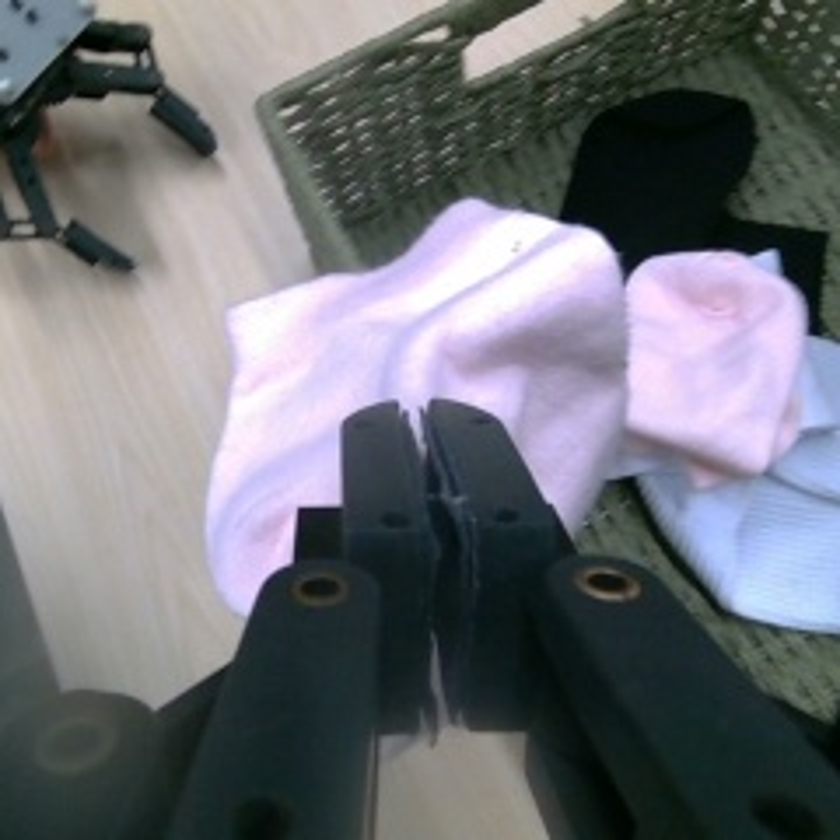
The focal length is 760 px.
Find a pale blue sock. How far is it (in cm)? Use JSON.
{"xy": [813, 526], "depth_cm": 31.2}
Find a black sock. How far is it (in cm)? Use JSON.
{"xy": [677, 166], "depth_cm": 36.1}
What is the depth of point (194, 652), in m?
0.352
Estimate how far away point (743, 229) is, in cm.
35.5
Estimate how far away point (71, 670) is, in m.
0.360
